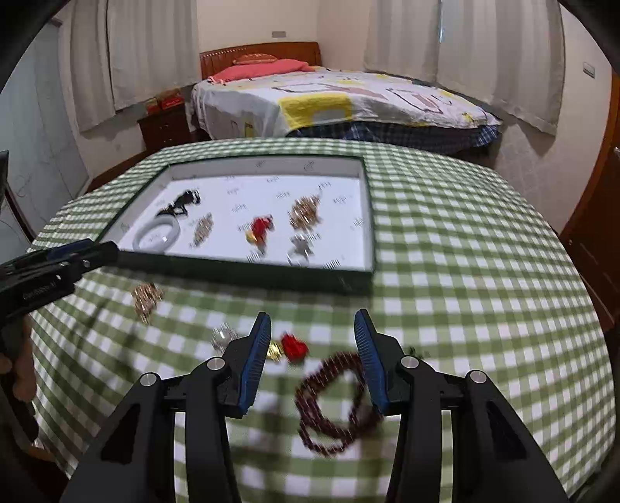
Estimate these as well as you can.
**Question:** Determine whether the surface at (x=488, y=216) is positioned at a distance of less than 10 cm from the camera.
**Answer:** no

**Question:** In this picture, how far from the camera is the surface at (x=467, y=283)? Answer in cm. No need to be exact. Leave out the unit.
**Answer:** 20

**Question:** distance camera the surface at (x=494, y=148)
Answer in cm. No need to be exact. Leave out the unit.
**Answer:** 111

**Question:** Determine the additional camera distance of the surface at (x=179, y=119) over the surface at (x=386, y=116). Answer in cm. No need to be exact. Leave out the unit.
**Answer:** 97

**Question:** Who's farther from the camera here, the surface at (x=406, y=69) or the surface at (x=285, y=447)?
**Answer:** surface at (x=406, y=69)

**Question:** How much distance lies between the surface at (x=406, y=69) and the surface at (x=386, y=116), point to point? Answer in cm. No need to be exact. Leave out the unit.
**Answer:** 128

